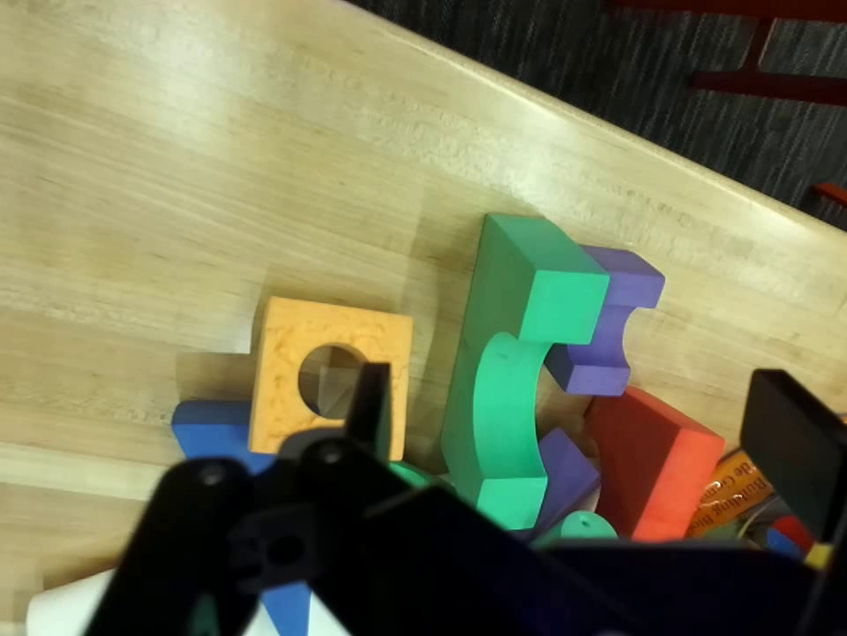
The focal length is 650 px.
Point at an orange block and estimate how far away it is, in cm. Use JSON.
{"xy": [661, 451], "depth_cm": 36.0}
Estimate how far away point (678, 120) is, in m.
1.378
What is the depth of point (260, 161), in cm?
30.8
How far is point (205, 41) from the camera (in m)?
0.281
